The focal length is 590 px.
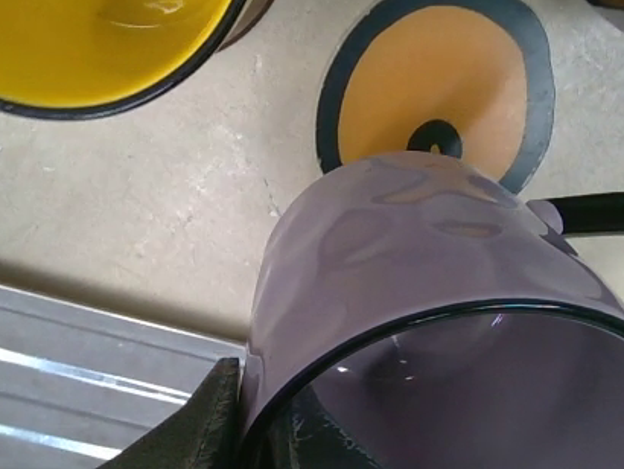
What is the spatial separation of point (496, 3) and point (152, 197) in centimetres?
13.8

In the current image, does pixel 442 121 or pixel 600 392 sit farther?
pixel 442 121

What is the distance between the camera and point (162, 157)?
0.719ft

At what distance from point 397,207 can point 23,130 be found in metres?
0.15

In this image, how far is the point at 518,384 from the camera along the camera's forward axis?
0.16 metres

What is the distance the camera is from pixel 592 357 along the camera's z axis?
0.451 ft

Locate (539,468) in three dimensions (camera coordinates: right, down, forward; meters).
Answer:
(0.056, 0.057, 0.143)

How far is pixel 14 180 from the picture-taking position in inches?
8.76

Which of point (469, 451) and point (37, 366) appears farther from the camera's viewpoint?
point (37, 366)

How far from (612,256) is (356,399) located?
12.7 cm

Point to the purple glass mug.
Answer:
(469, 357)

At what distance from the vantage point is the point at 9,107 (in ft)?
0.39

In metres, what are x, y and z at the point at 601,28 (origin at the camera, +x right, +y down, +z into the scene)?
(0.096, -0.068, 0.201)

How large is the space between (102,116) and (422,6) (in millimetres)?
120

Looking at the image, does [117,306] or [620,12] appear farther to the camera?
[117,306]

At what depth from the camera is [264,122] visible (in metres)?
0.21

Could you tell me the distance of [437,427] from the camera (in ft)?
0.55

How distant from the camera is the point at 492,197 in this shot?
133 millimetres
